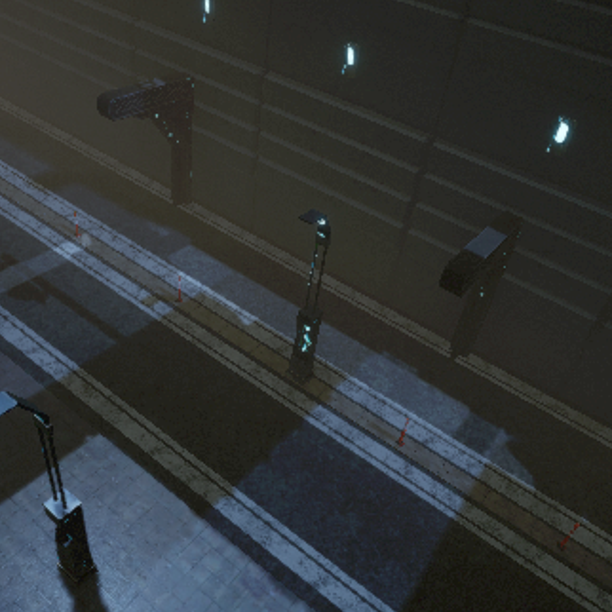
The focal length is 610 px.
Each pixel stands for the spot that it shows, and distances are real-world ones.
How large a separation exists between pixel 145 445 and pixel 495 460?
9015 mm

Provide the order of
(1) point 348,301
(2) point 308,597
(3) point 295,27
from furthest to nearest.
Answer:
1. (1) point 348,301
2. (3) point 295,27
3. (2) point 308,597

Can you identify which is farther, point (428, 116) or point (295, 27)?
point (295, 27)

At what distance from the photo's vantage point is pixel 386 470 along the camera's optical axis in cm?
1533

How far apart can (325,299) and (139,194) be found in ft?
29.7

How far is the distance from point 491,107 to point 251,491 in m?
11.2

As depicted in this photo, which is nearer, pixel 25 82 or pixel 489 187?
pixel 489 187

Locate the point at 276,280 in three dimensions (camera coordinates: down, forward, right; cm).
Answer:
(-88, 2077, -102)

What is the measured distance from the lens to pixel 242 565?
509 inches

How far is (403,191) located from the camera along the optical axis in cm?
1790

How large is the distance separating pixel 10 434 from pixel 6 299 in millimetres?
5260

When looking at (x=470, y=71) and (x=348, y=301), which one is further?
(x=348, y=301)

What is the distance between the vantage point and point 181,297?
19.4m

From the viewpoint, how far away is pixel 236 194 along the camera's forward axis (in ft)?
73.9

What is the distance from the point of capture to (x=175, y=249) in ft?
70.1

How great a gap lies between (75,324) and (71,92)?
1283 cm

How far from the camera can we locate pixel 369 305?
66.9 feet

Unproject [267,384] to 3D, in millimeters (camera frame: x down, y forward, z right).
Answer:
(2209, 17014, -1104)

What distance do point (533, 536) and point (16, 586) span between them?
11369 millimetres

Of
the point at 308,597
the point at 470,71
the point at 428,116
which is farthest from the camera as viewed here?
the point at 428,116

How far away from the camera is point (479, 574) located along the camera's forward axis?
13497 mm

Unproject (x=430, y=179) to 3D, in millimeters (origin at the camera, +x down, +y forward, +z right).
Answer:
(-3565, 17204, 3498)

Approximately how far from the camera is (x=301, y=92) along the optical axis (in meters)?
18.5
